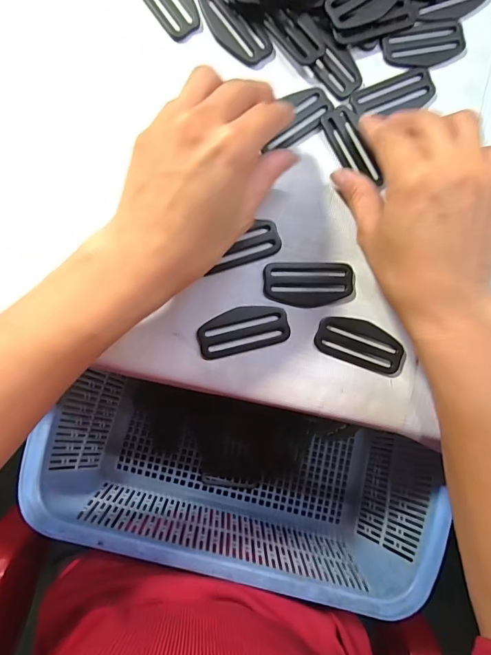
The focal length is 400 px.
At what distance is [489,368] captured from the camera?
8.13 inches

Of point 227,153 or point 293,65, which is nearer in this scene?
point 227,153

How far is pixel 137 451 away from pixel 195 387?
8.24 inches

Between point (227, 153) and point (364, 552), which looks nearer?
point (227, 153)

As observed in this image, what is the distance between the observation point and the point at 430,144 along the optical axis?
0.698ft

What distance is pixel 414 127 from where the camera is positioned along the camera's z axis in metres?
0.224

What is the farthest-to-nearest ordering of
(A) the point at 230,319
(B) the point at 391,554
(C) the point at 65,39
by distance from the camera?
(C) the point at 65,39 > (B) the point at 391,554 > (A) the point at 230,319

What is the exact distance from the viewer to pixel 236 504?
424 mm

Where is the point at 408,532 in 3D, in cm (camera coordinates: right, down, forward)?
(14.9, 18.6, 36.3)

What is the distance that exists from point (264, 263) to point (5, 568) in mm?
390

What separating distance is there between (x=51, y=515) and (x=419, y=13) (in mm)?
461

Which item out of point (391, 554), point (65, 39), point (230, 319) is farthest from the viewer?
point (65, 39)

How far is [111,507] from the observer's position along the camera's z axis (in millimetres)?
363

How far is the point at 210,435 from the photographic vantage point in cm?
43.3

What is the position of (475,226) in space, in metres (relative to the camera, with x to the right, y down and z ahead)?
(0.117, -0.051, 0.203)

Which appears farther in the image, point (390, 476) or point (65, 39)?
point (65, 39)

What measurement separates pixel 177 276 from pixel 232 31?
7.43 inches

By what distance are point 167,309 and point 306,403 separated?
11.1 cm

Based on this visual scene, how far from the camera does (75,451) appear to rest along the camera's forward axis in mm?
370

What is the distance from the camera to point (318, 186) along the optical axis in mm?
269

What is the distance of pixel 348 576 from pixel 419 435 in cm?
17.0

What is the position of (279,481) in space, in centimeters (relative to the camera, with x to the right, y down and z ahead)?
(3.7, 16.7, 43.5)

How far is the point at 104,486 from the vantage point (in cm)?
40.0
